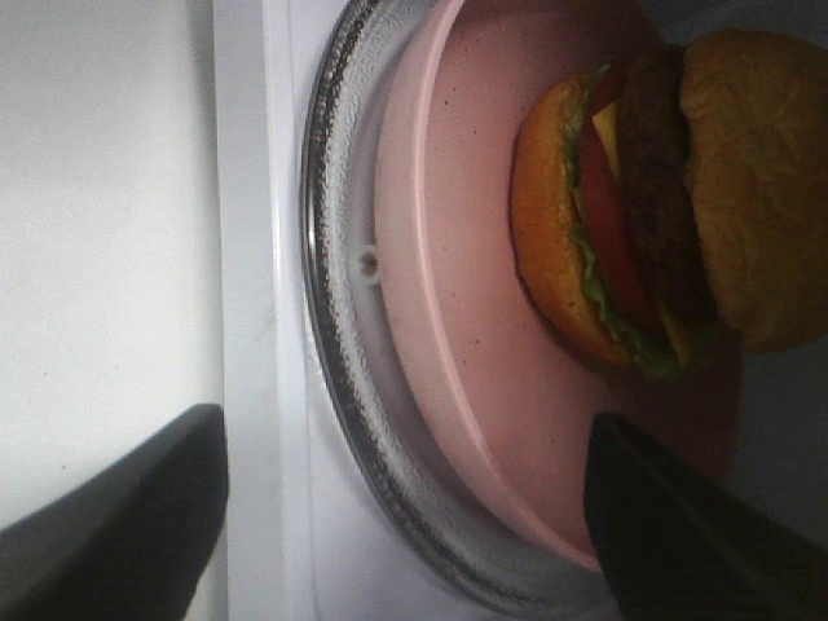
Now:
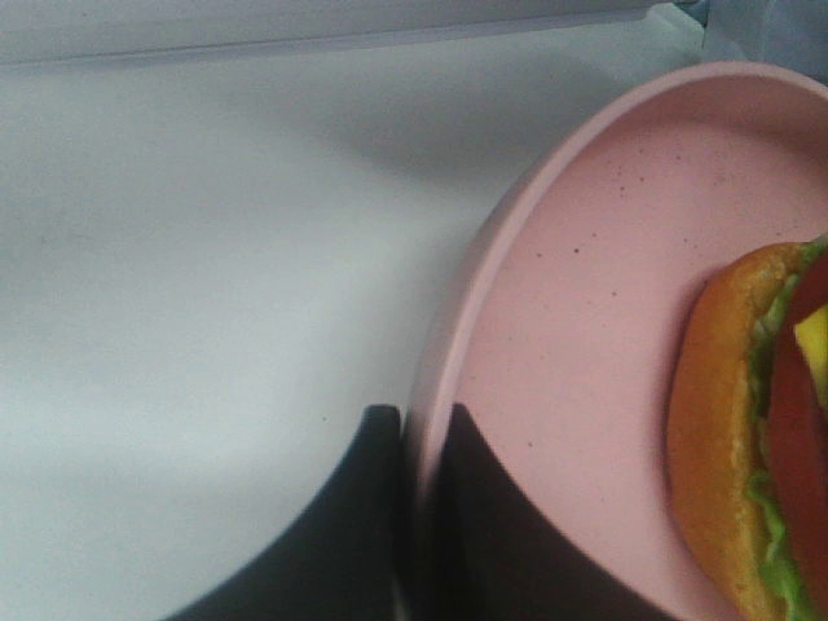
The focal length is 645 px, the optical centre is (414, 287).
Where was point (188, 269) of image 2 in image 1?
out of view
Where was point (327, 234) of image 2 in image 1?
out of view
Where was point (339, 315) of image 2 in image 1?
out of view
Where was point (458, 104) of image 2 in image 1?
out of view
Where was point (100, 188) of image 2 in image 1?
out of view
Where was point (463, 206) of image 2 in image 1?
out of view
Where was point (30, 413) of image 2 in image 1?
out of view
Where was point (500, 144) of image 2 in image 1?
out of view
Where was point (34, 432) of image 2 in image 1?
out of view
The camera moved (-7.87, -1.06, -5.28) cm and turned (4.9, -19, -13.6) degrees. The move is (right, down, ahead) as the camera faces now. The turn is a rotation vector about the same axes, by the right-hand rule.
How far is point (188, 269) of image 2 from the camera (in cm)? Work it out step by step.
Match in image 1: out of view, so can't triangulate
Estimated depth ≈ 18.6 cm
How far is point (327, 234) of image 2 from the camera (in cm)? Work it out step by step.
Match in image 1: out of view, so can't triangulate
Estimated depth ≈ 20.5 cm
